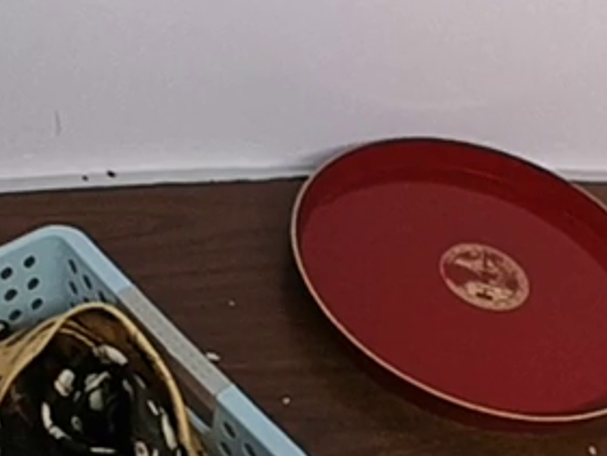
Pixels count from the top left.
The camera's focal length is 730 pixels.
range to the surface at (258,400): 16.7 in
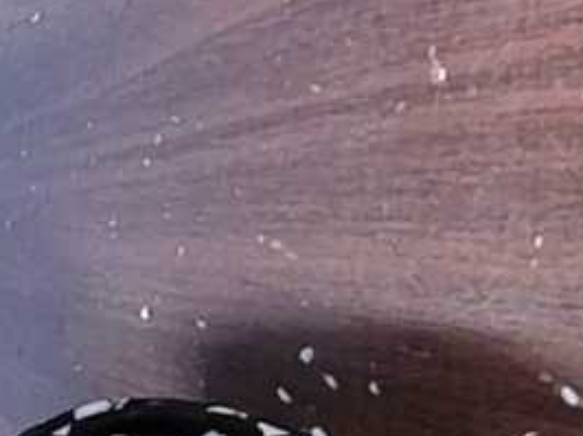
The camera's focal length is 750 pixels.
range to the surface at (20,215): 9.0 in
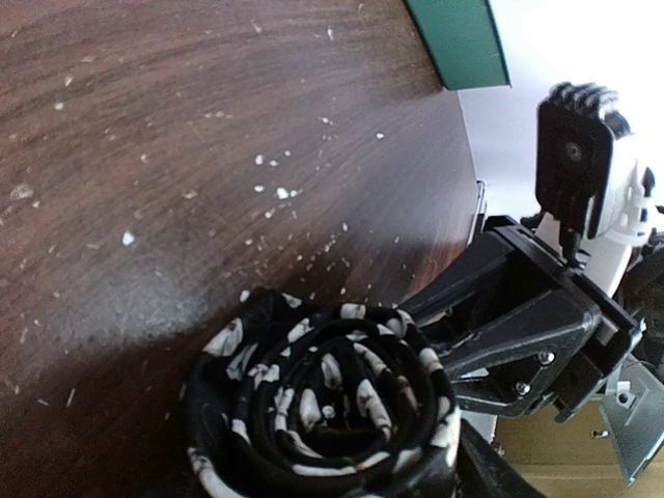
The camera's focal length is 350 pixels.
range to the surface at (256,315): 4.1 in
